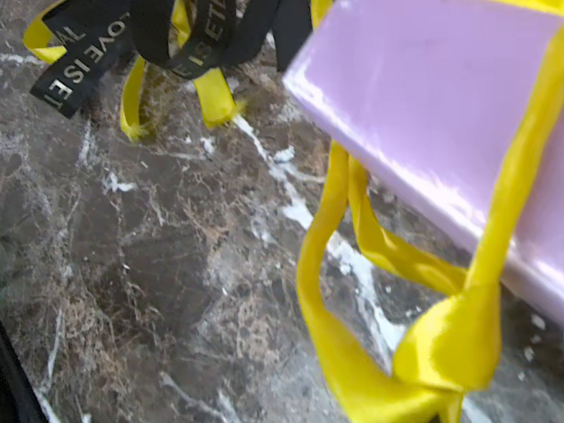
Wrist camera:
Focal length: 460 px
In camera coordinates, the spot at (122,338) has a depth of 0.27 m.
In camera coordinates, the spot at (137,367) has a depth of 0.26 m.
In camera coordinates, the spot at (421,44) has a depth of 0.11 m.
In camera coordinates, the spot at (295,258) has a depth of 0.22 m.
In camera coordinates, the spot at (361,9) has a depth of 0.12 m.
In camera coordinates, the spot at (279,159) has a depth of 0.23 m.
